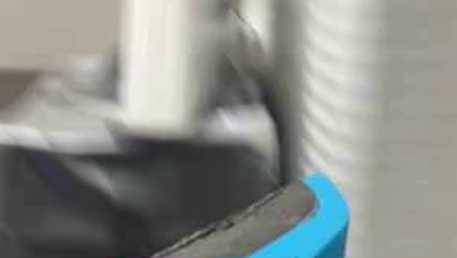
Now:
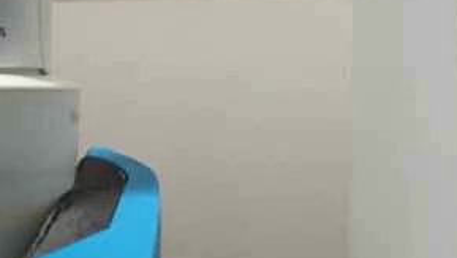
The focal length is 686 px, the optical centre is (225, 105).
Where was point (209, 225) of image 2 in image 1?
out of view
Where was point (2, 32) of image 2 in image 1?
out of view
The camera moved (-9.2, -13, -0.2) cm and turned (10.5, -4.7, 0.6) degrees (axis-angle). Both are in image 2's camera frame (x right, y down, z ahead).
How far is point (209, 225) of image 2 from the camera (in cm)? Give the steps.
Same point in image 1: out of view, so can't triangulate
Depth by eye ≈ 90.0 cm
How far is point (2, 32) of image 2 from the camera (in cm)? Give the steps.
Same point in image 1: out of view, so can't triangulate
Depth by eye ≈ 11.2 cm
